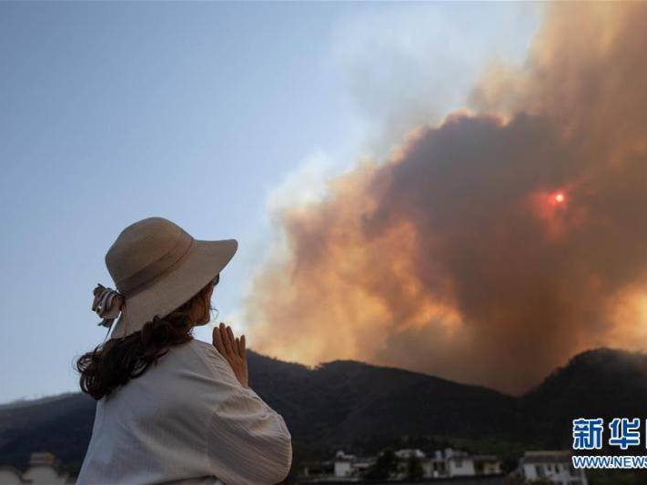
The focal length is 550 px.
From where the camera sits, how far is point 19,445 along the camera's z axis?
180 ft

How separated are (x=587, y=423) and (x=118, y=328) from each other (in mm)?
12148

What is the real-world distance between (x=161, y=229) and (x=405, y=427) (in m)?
66.5

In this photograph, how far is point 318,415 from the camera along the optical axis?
230 feet

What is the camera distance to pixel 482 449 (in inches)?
1916

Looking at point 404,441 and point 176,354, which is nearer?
point 176,354

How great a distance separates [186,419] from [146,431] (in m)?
0.10

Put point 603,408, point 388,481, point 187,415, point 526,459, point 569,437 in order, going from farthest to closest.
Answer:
point 603,408, point 569,437, point 526,459, point 388,481, point 187,415

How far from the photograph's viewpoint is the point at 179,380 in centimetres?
127

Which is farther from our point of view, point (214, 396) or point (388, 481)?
point (388, 481)

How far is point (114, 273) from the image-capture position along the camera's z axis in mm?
1555

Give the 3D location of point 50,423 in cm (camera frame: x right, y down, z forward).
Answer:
(-3073, 2040, 6257)

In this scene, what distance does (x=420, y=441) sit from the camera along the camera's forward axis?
2051 inches

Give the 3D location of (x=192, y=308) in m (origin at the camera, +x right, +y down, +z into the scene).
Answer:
(-0.36, 0.18, 1.54)

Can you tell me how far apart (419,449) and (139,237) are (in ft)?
166

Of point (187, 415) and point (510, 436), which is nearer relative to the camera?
point (187, 415)

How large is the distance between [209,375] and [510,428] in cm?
6379

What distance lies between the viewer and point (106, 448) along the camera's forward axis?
129cm

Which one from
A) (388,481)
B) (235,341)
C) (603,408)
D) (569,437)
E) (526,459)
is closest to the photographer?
(235,341)

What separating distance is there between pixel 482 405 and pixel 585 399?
12.0 meters

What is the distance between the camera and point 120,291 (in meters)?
1.56

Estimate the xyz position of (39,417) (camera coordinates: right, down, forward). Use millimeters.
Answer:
(-33804, 20817, 66205)

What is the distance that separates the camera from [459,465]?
40.9 metres
